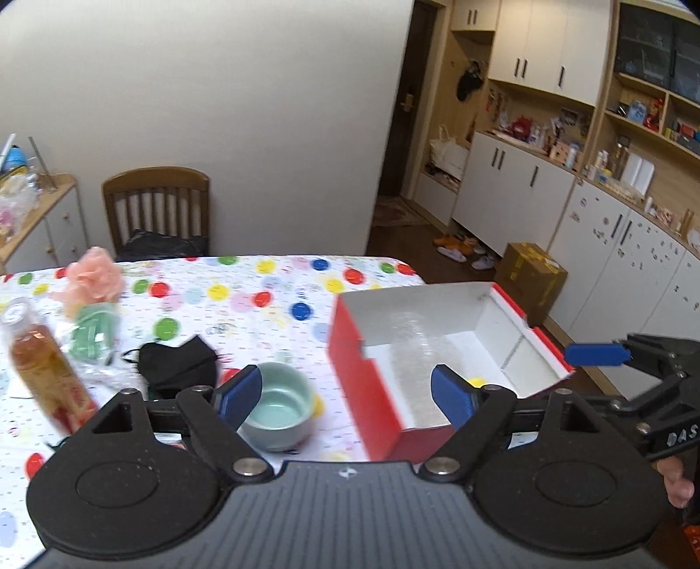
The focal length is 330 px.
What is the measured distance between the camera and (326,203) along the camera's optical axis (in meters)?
1.37

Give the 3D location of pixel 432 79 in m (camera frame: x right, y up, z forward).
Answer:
(0.790, 1.952, 2.496)

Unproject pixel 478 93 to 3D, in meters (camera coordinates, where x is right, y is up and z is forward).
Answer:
(1.200, 1.798, 2.399)

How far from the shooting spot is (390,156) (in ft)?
9.73

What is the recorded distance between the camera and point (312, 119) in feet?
3.68

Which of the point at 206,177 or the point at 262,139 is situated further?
the point at 262,139

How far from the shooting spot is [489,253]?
245.5 centimetres

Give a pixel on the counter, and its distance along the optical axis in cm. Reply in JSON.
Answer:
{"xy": [262, 285], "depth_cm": 57.9}

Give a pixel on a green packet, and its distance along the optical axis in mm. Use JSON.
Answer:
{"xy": [93, 334], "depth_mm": 355}

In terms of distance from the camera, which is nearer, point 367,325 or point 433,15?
point 367,325

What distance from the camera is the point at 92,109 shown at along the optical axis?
2.491 ft

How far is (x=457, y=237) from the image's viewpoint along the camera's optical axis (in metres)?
2.64

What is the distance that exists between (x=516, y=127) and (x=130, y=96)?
2537 millimetres

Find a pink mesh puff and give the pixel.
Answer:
(93, 278)

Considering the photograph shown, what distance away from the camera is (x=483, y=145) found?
2.17 m

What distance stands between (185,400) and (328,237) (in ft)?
4.63

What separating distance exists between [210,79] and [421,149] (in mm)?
2375

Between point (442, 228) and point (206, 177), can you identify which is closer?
point (206, 177)

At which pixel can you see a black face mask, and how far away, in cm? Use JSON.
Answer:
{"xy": [177, 363], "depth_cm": 35.4}

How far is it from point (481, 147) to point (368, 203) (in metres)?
1.40

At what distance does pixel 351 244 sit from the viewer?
5.056 feet

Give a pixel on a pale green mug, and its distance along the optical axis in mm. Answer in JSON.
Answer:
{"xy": [280, 406], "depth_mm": 366}
